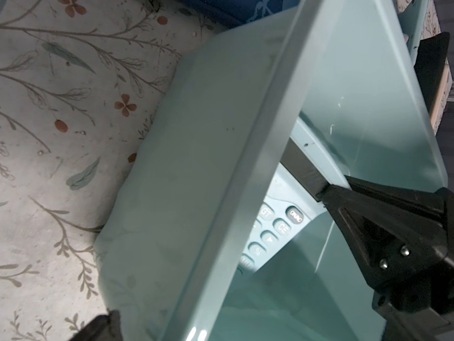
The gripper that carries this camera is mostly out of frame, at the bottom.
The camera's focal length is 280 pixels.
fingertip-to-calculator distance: 14 cm
